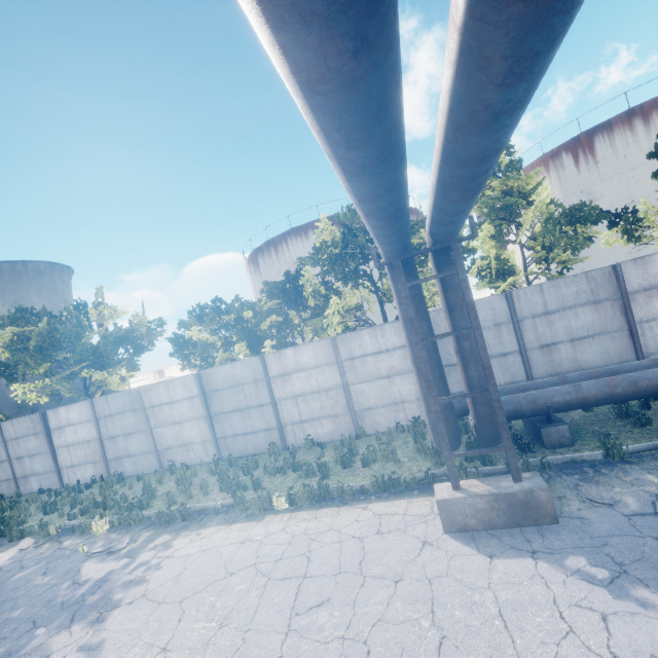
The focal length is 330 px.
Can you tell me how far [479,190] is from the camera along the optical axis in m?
3.41

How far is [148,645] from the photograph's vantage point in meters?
4.89

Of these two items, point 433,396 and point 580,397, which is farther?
point 580,397

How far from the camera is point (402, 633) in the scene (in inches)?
159

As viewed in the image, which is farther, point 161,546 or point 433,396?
point 161,546

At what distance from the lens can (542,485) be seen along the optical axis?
5.27m

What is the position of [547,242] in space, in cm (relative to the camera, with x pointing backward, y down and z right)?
(-1475, -389, 979)

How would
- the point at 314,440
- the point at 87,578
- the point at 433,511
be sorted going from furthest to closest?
1. the point at 314,440
2. the point at 87,578
3. the point at 433,511

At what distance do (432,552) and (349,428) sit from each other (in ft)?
21.7

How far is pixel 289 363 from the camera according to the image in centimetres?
1230

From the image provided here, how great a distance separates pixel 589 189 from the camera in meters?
66.9

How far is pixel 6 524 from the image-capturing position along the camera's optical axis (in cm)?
1089

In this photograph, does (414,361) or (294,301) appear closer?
(414,361)

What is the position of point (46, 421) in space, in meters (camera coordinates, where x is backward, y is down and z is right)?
(-15.45, 4.32, -13.25)

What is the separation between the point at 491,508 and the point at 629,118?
8784 centimetres

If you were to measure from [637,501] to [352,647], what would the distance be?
490cm

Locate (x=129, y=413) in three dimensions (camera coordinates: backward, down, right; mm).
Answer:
(-14297, 3686, -8690)

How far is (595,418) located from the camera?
846 centimetres

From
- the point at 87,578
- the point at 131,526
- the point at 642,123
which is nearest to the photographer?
the point at 87,578

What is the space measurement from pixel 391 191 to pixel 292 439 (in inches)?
439

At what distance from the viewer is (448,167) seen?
285cm

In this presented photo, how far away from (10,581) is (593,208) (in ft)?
73.0

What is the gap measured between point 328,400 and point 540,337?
23.5 ft
